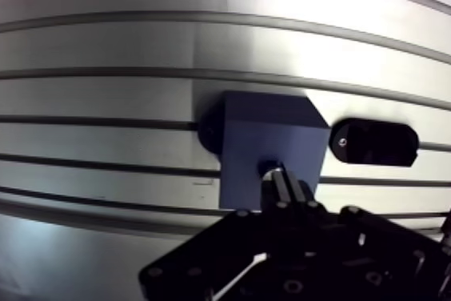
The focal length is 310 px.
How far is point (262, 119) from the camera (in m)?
0.21
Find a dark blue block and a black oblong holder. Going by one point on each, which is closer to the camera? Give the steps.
Dark blue block: pixel (276, 130), depth: about 20.7 cm
Black oblong holder: pixel (373, 142), depth: about 25.5 cm
Depths: 20.7 < 25.5
Closer to the camera: dark blue block
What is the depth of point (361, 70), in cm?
25.4
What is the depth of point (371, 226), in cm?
11.7
